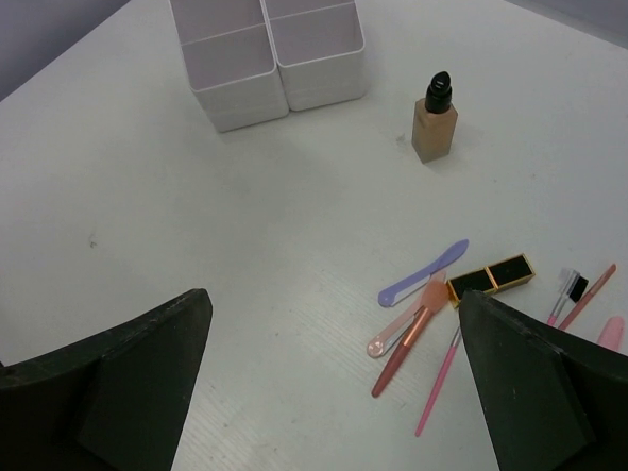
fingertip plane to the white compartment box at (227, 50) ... 36 centimetres
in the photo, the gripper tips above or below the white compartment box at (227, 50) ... Below
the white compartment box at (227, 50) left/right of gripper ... Left
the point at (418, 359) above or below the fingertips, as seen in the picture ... Below
